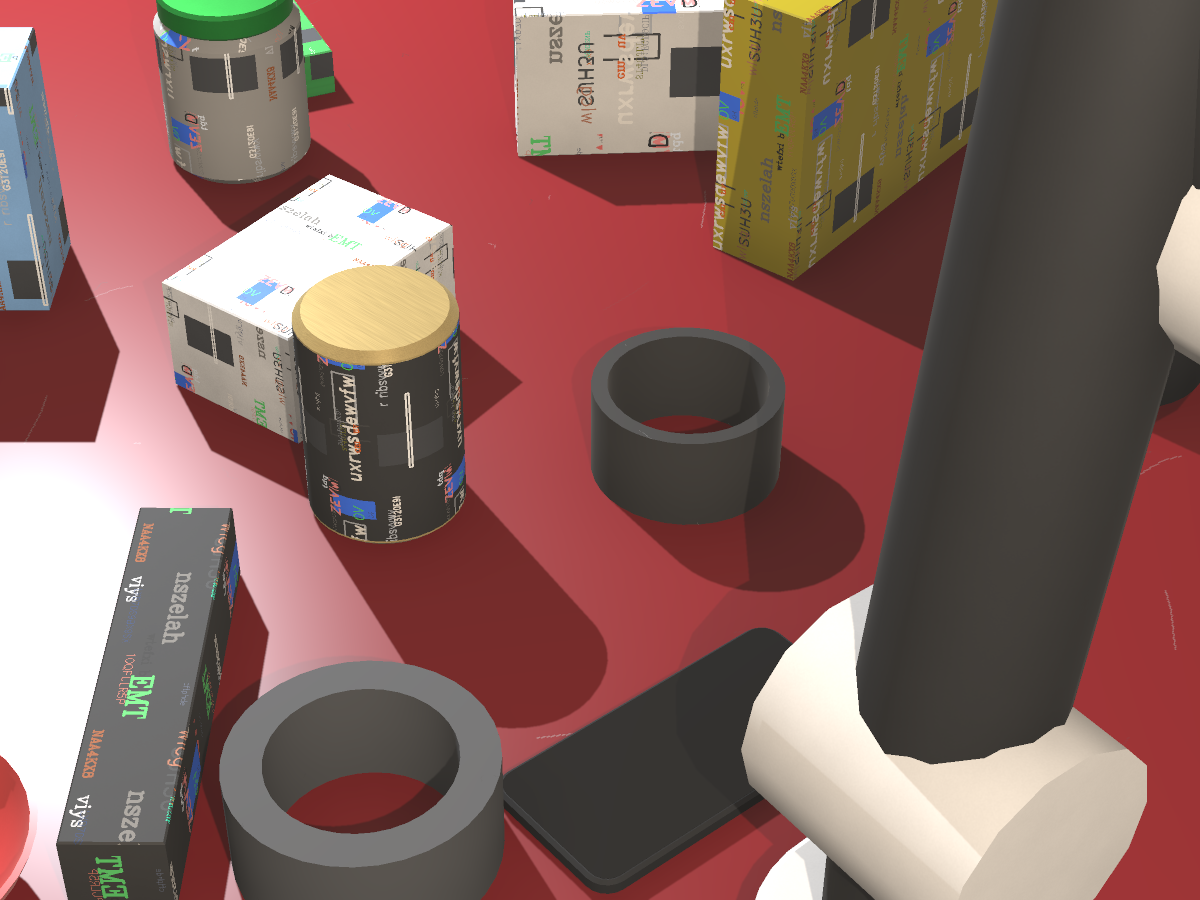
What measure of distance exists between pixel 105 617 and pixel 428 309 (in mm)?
198

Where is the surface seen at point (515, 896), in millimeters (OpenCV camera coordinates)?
(-33, 173, 864)

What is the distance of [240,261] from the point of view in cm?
109.4

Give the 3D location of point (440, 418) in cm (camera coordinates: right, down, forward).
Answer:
(-7.1, -1.4, 99.2)

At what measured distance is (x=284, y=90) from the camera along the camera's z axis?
1243mm

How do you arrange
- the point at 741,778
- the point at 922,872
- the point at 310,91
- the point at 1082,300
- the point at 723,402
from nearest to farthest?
the point at 1082,300 → the point at 922,872 → the point at 741,778 → the point at 723,402 → the point at 310,91

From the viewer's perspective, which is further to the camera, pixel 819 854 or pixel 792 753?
pixel 819 854

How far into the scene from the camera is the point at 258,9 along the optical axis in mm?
1209

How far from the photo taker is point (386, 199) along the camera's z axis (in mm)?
1140

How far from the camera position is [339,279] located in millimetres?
1000

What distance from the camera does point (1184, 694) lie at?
0.953m

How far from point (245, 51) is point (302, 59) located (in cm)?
5.0

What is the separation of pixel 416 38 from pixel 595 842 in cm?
68.2

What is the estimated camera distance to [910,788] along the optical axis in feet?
2.330

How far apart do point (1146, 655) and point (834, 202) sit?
337mm

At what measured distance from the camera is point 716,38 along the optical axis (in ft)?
4.116

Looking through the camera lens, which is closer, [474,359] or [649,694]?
[649,694]
